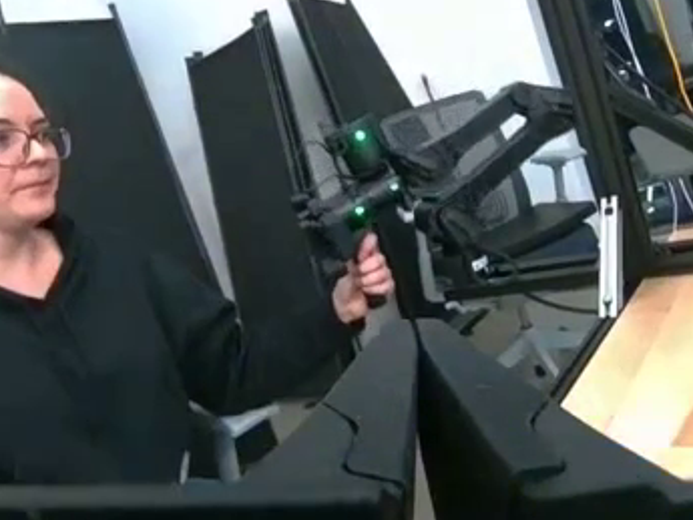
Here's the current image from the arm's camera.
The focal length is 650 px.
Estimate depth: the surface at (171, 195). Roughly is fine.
2.2 metres

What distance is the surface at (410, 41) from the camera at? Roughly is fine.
3.0 metres

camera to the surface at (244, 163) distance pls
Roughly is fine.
2.5 metres

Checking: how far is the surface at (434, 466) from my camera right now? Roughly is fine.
0.1 metres

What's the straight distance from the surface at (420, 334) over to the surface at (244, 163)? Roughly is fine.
2.5 metres

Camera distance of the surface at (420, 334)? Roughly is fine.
0.1 metres

